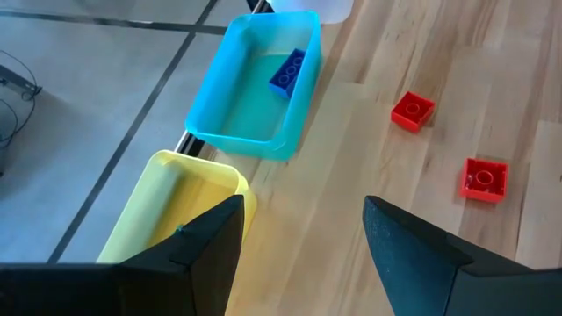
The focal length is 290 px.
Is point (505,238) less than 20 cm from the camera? Nope
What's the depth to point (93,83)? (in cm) Maybe 216.4 cm.
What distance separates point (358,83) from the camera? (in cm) The depth is 35.9 cm.
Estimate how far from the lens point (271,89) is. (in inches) Around 14.8 in.
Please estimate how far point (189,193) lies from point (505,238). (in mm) Just about 338 mm.
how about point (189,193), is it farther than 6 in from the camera Yep
